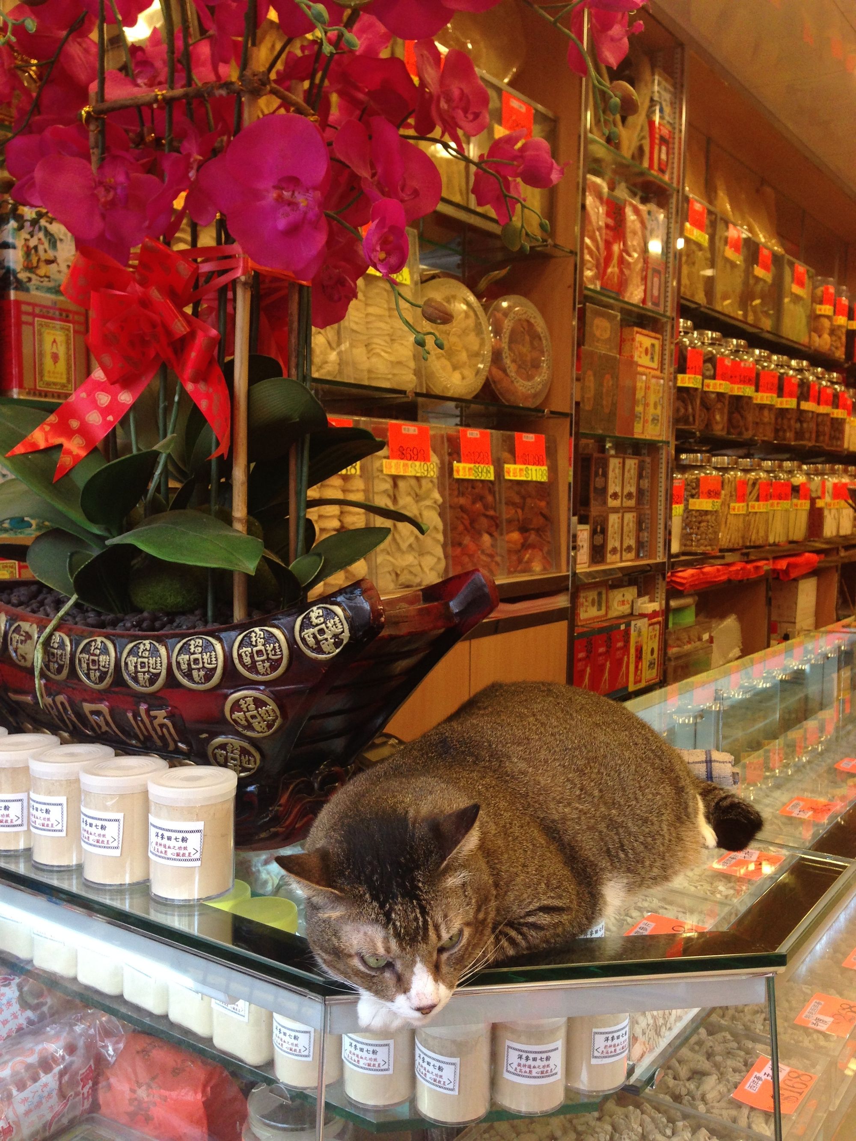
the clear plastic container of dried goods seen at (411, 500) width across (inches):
5
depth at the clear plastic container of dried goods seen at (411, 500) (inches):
92
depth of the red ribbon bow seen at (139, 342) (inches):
36
